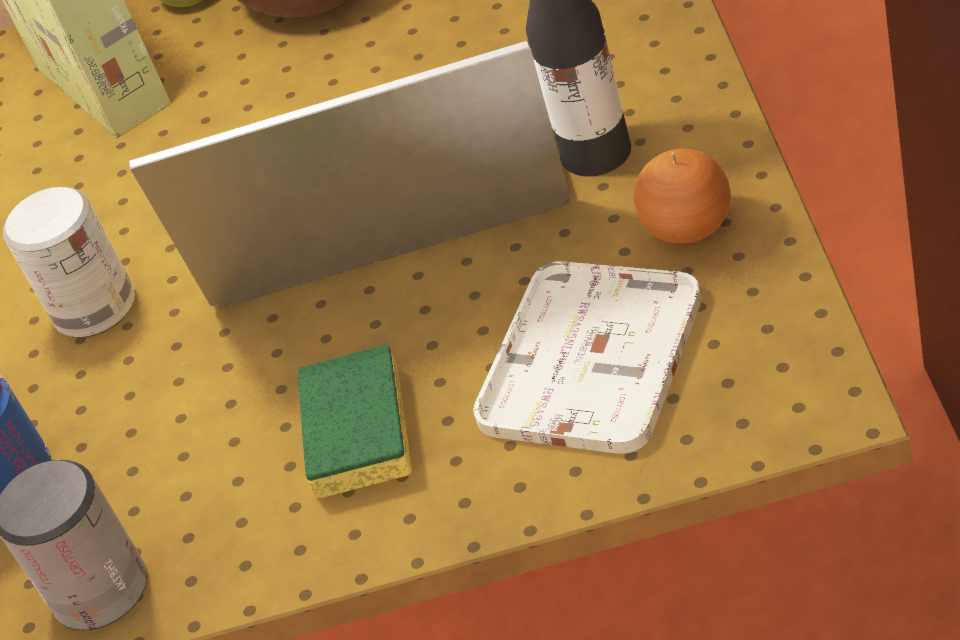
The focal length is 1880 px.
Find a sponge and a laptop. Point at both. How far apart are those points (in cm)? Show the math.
Sponge: pixel (353, 422), depth: about 138.8 cm
Laptop: pixel (359, 177), depth: about 145.3 cm
Gap across the image: about 18.6 cm
Depth gap = 145.3 - 138.8 = 6.5 cm
Distance = sqrt(gap across the image^2 + depth gap^2) = sqrt(18.6^2 + 6.5^2) = 19.7 cm
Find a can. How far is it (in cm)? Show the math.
Position in the image: (71, 544)
Opposite edges: (23, 471), (120, 617)
Size in the image = sqrt((120 - 23)^2 + (617 - 471)^2) = 175 px
True size: about 12.6 cm
Depth = focal length * true size / size in the image = 1880 * 12.6 / 175 = 135.4 cm
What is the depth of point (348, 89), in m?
1.720
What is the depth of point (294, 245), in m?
1.504
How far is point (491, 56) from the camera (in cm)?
137.7
